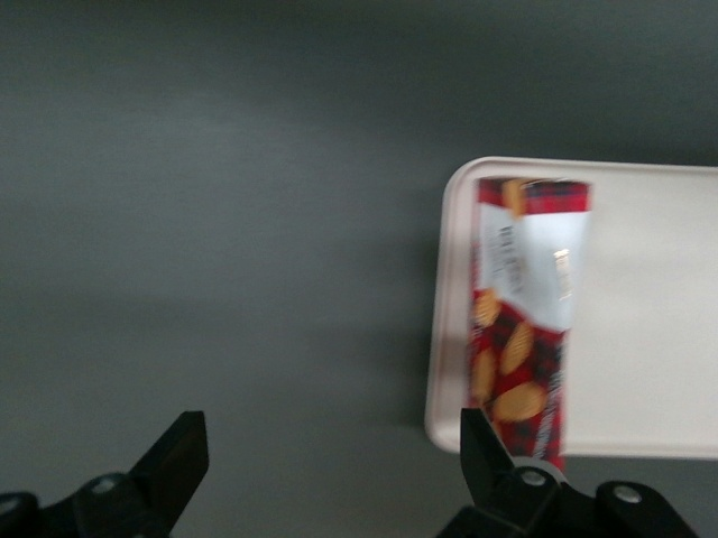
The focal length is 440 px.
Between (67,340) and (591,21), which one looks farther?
(67,340)

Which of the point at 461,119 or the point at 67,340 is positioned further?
the point at 67,340

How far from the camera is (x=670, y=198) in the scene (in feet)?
1.197

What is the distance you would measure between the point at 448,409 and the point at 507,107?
0.269 metres

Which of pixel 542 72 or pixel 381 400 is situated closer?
pixel 542 72

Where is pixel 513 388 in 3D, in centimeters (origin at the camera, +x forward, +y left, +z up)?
(31.7, -11.0, -8.3)

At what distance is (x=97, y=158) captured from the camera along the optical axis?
35.3 centimetres

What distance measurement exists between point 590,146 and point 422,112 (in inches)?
5.60

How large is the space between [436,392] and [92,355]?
31.5 centimetres

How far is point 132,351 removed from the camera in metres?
0.391

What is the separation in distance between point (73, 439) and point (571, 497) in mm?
458

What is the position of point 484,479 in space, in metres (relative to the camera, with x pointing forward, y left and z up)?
(0.118, -0.033, -0.056)

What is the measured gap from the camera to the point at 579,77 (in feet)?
1.131

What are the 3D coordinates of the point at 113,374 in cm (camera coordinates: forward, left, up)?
(39.6, 22.7, -9.2)

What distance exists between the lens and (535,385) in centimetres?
29.6

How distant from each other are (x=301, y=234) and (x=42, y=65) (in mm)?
238

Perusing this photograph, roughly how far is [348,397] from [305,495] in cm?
11.6

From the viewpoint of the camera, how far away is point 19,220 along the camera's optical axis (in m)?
0.364

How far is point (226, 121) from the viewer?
34.9 centimetres

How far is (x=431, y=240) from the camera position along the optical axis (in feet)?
1.221

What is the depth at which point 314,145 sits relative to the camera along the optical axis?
35.4cm
